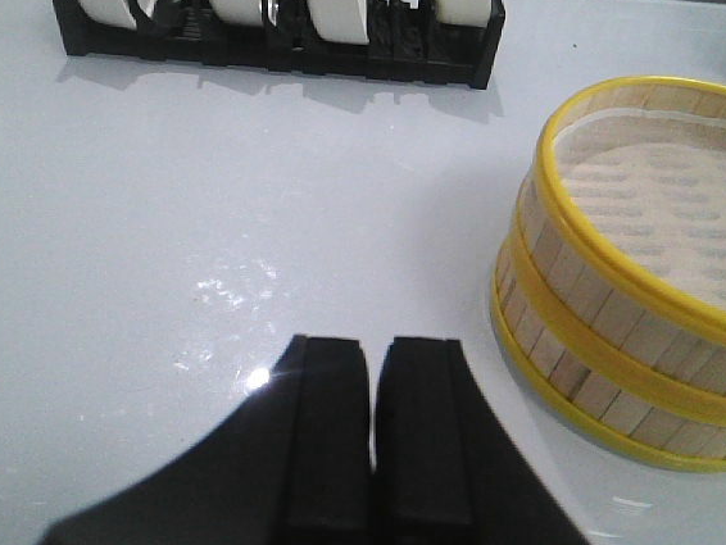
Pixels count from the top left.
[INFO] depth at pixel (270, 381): 4 inches.
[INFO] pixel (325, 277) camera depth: 18 inches.
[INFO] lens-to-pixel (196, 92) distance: 22 inches.
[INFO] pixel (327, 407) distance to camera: 4 inches.
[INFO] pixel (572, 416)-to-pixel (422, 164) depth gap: 6 inches.
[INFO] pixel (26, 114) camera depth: 21 inches.
